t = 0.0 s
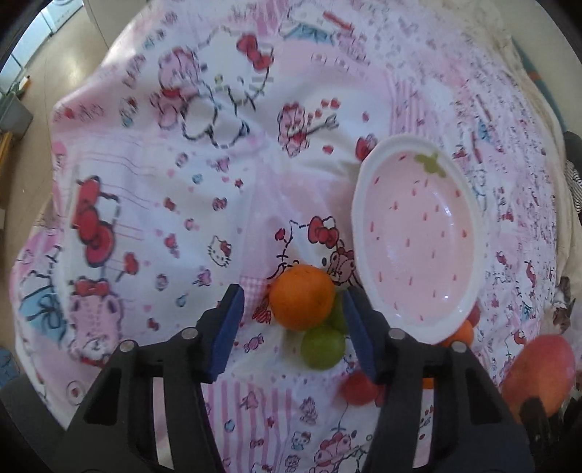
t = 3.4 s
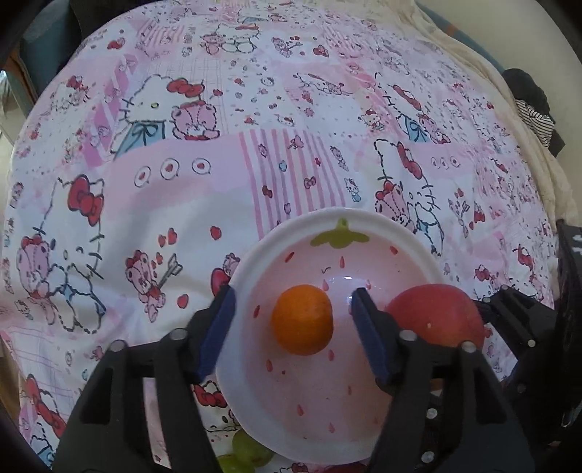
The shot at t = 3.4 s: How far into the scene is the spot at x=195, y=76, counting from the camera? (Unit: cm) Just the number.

19.5

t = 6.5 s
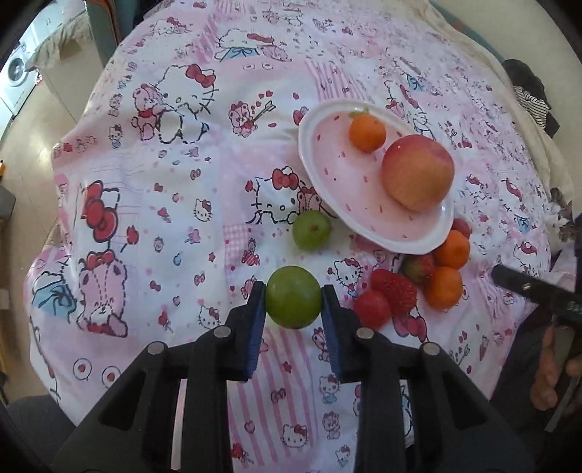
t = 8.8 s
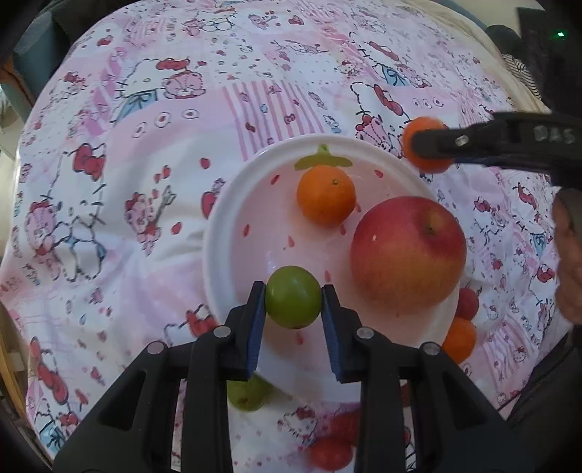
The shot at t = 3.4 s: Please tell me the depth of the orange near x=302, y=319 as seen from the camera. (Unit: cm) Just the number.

11.6

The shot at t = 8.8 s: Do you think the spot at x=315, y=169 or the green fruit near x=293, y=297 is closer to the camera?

green fruit near x=293, y=297

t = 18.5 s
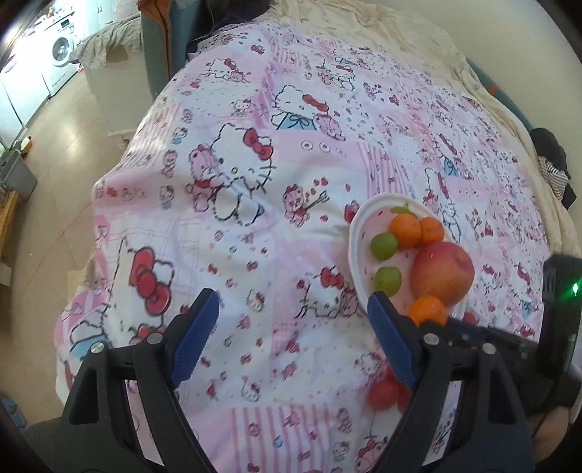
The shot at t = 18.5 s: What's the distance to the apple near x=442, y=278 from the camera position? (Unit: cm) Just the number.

19.3

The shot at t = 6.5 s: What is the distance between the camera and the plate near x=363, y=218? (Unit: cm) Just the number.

20.6

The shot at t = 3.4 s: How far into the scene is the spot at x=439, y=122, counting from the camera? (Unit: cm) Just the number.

28.0

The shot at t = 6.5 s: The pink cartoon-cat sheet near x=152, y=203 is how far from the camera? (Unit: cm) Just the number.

15.4

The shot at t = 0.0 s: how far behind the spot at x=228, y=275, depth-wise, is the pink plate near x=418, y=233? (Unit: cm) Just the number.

5.9

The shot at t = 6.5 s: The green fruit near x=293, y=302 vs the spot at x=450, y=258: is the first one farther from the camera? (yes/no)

no

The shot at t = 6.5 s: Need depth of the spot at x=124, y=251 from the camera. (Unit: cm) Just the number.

13.0

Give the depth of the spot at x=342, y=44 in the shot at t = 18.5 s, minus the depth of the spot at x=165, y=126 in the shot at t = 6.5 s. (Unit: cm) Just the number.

38.0

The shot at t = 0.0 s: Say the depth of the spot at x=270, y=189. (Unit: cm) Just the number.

15.1

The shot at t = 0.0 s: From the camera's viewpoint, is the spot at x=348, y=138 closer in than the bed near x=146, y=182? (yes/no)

no

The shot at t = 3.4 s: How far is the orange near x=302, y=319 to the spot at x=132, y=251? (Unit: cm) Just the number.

12.3

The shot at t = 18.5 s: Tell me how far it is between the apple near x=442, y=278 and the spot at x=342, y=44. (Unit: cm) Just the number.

78.6

